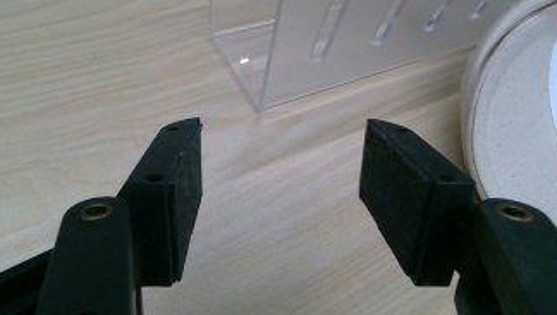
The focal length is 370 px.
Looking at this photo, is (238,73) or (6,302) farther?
(238,73)

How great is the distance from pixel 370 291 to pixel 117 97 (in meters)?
0.15

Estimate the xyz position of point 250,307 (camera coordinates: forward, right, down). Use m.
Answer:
(0.142, -0.011, 0.057)

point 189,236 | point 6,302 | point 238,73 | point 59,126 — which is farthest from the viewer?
point 238,73

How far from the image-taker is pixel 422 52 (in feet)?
0.77

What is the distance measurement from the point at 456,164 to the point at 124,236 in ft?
0.60

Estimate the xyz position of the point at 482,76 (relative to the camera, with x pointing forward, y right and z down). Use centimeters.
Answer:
(18.6, 9.9, -4.0)

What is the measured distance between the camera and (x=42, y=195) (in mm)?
151

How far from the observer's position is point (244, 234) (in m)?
0.16

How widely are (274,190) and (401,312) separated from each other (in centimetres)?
7.2

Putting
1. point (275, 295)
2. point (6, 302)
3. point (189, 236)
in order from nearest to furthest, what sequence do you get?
point (6, 302) → point (189, 236) → point (275, 295)

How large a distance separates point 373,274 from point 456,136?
0.10 metres

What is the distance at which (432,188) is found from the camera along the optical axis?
78 millimetres

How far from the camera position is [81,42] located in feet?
0.67

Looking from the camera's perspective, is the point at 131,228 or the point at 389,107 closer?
the point at 131,228

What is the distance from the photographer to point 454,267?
82 mm

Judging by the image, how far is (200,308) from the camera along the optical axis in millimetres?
139

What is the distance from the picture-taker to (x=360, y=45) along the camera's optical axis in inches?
7.59

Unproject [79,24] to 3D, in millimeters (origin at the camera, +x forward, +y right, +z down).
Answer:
(211, -117, -78)

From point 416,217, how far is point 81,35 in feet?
0.68

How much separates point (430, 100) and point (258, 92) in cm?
10.3

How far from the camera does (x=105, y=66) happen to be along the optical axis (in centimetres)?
19.6

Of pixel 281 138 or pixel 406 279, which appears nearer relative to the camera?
pixel 406 279
